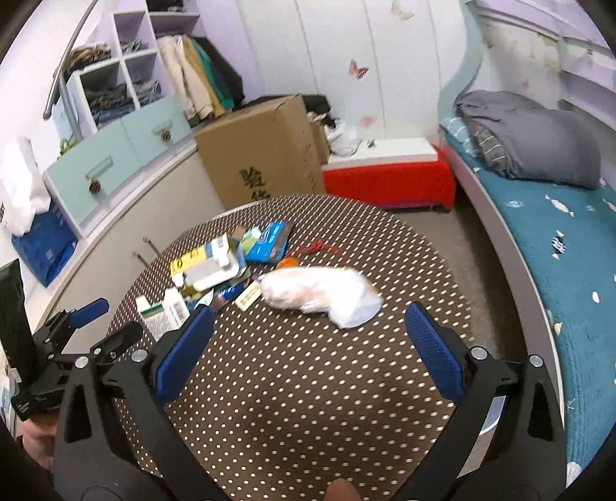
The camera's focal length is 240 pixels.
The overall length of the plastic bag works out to 5.1 in.
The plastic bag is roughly 2.1 in across.
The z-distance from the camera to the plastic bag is 9.5 in.
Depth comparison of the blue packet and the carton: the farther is the blue packet.
